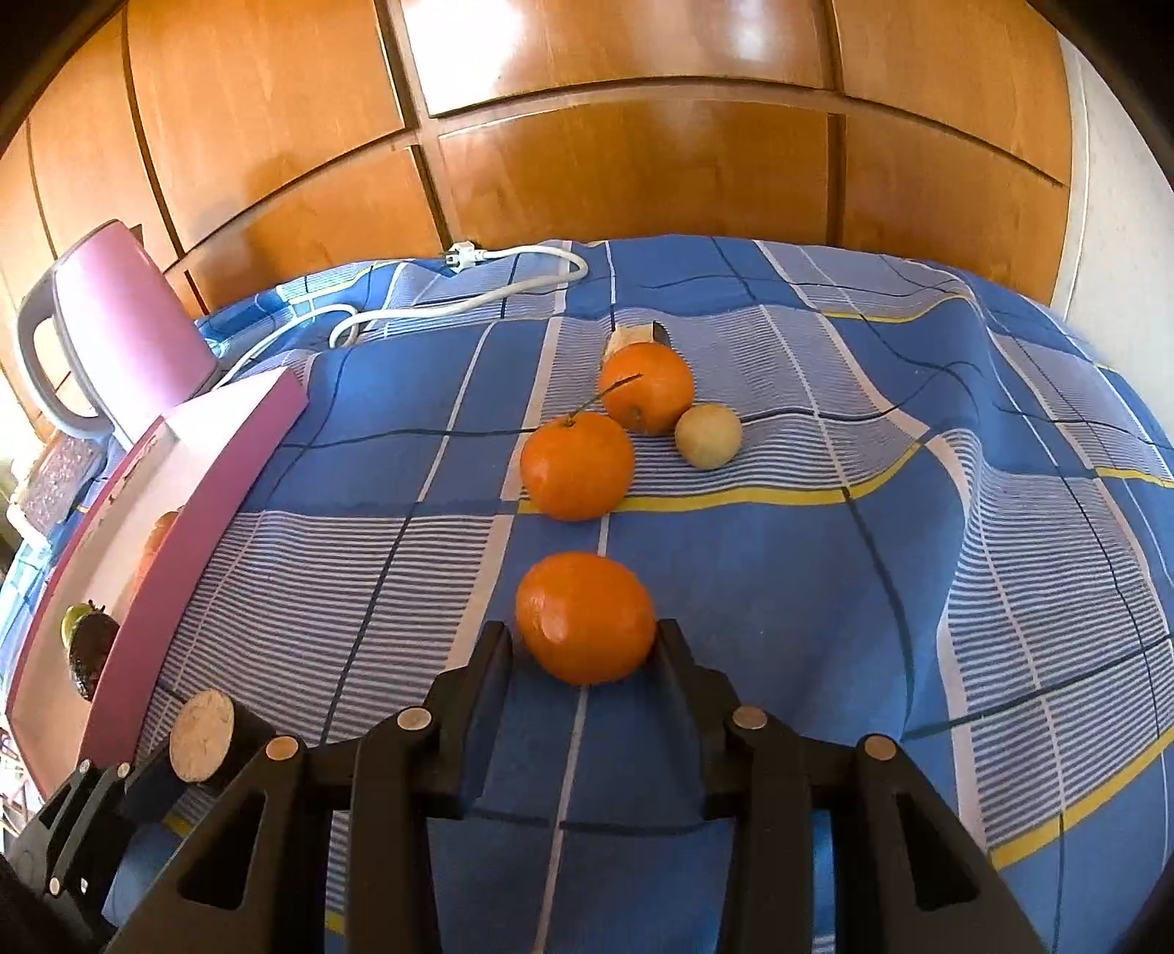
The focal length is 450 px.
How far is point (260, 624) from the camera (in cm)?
14.7
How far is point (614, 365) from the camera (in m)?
0.177
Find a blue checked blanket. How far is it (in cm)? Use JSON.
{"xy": [931, 544], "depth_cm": 10.8}
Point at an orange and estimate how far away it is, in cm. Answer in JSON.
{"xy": [585, 614], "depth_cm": 10.5}
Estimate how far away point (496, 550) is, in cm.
15.8
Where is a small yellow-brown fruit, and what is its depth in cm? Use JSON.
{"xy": [706, 432], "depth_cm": 16.0}
